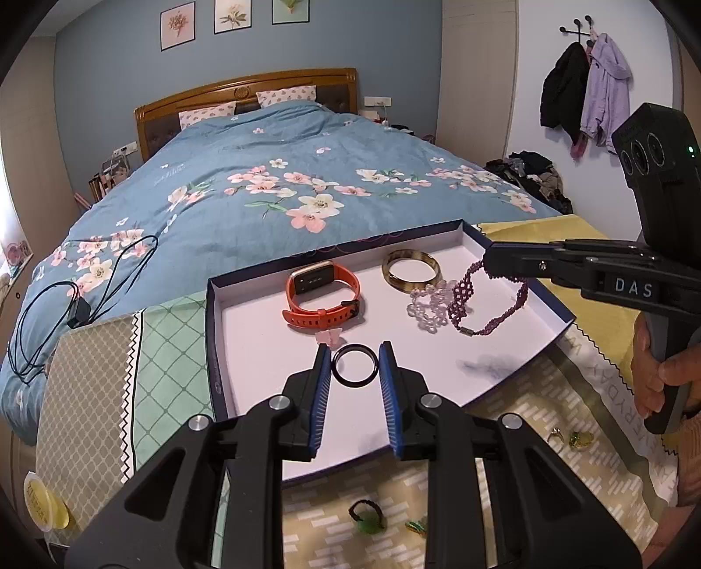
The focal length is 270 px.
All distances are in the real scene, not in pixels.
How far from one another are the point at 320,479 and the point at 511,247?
183mm

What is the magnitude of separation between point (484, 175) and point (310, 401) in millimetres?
989

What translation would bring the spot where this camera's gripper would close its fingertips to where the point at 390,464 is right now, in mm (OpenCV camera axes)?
(24, 80, 11)

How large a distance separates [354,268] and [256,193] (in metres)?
0.38

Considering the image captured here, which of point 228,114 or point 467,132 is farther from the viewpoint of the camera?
point 467,132

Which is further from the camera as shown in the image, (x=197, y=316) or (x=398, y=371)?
(x=197, y=316)

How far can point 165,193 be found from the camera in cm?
66.8

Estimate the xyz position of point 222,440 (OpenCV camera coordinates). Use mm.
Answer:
(-39, 47, 64)

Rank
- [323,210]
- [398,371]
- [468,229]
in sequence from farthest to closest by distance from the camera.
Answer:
[323,210] → [468,229] → [398,371]

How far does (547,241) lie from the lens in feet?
1.12

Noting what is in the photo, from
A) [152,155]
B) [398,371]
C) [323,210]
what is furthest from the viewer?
[152,155]

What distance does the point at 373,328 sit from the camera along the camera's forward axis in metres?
0.23

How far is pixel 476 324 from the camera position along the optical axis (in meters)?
0.23

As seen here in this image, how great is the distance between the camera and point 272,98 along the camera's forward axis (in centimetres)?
152.2

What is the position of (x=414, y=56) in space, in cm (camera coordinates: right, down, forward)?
(54.5, -202.7, 173.9)

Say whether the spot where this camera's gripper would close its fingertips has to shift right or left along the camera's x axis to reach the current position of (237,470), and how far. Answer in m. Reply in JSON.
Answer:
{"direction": "left", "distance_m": 0.028}

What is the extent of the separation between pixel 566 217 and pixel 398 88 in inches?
86.76

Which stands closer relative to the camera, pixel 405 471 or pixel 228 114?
pixel 405 471

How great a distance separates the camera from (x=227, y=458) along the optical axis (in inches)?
2.39

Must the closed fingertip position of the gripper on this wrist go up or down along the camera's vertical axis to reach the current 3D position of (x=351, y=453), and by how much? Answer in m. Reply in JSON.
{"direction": "down", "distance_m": 0.074}

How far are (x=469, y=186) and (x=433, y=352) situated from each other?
691mm

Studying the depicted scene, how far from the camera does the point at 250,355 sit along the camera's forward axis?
0.660 ft

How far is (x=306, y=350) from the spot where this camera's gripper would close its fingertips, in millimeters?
87

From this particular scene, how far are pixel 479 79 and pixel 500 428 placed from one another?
243.6 cm

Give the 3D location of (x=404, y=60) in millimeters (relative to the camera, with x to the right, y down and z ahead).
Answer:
(447, -1960, 1751)

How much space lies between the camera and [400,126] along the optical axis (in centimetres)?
215.5

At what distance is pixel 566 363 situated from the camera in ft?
0.61
